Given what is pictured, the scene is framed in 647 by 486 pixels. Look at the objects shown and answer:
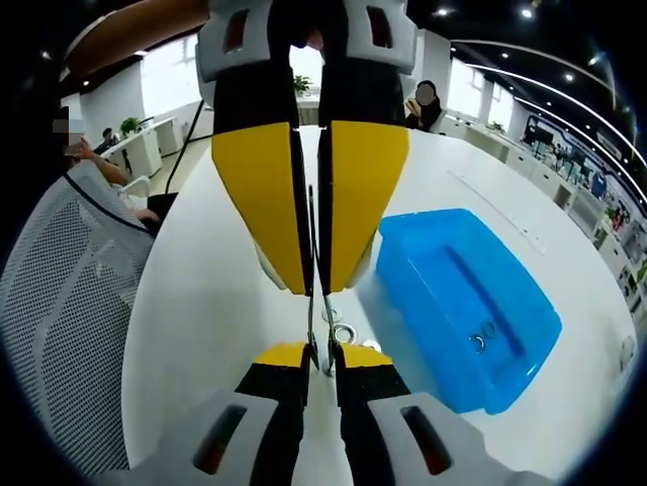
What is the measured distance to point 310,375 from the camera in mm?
128

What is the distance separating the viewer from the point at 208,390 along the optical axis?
0.11 meters

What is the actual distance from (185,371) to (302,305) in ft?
0.37

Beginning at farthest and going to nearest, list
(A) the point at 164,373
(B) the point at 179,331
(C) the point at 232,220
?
(C) the point at 232,220 > (B) the point at 179,331 > (A) the point at 164,373

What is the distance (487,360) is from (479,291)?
0.08 m

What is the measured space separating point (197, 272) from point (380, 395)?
0.646 feet

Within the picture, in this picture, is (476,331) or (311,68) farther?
(311,68)

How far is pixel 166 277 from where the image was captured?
7.02 inches

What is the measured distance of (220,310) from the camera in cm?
16.0

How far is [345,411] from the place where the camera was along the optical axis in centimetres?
6.1

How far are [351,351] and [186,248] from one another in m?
0.22

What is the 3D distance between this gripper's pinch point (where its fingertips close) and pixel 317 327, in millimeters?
32

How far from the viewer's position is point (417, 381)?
0.401ft

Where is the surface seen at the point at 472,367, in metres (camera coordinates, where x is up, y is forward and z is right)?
(-0.066, 0.084, 0.081)

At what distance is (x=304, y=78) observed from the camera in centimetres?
243.9

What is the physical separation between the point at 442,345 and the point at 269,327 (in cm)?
12.5

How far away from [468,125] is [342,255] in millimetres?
3285

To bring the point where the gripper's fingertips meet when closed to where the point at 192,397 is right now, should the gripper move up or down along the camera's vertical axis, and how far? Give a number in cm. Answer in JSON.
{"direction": "down", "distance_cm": 4.4}

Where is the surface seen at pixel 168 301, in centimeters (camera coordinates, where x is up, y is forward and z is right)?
(-5.1, 15.8, -14.9)

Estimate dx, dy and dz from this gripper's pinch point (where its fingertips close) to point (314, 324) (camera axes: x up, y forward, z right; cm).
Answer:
(0.2, 3.3, -1.2)

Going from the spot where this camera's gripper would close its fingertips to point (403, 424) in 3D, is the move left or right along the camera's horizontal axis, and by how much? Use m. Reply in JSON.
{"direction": "right", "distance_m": 0.019}

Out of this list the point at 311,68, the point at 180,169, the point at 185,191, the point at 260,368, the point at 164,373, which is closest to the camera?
the point at 260,368

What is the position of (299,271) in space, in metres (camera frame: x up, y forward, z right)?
(-0.007, 0.061, -0.007)

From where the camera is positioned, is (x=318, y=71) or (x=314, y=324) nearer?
(x=314, y=324)

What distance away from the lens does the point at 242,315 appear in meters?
0.16

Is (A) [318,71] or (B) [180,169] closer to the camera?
(B) [180,169]

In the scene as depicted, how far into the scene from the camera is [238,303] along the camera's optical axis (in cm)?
16.7
